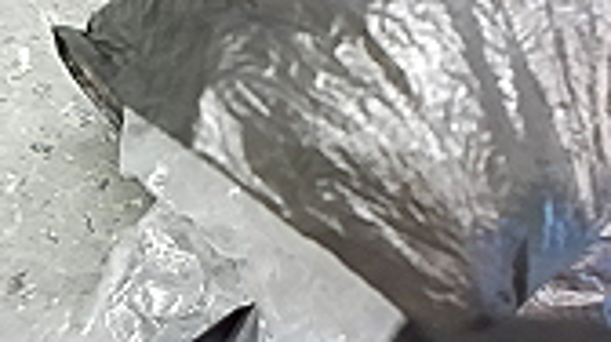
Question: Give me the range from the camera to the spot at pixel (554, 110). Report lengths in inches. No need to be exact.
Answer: 5

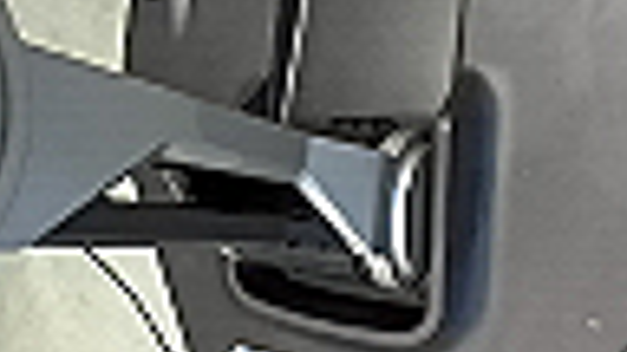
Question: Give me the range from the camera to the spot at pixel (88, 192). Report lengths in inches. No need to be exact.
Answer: 9

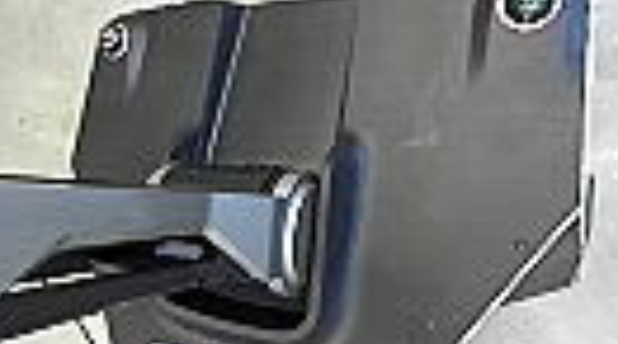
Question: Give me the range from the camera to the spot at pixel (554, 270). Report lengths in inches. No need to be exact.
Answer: 16

